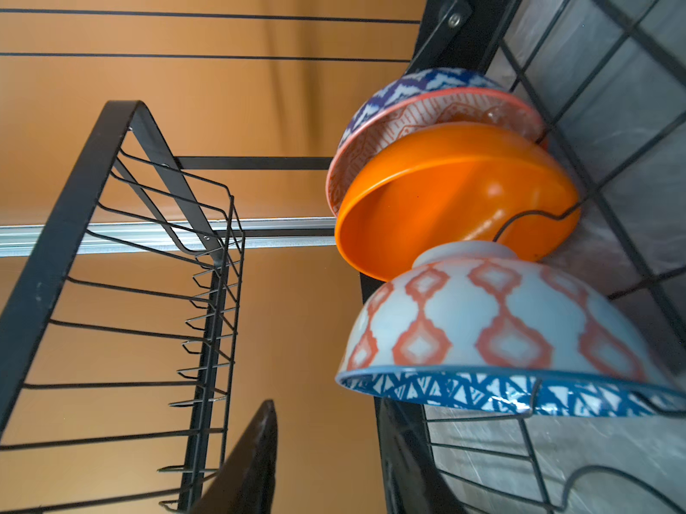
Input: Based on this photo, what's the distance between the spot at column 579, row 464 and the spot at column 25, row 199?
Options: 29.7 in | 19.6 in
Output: 29.7 in
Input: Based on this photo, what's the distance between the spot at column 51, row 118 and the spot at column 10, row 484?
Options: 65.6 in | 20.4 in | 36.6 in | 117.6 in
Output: 20.4 in
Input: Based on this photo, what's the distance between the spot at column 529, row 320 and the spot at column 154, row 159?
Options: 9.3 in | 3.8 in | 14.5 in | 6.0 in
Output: 9.3 in
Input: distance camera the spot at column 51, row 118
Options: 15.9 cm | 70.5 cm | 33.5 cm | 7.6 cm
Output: 33.5 cm
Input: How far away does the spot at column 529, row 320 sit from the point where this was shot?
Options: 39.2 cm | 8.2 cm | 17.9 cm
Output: 8.2 cm
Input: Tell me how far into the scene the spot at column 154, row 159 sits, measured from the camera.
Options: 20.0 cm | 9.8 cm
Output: 20.0 cm
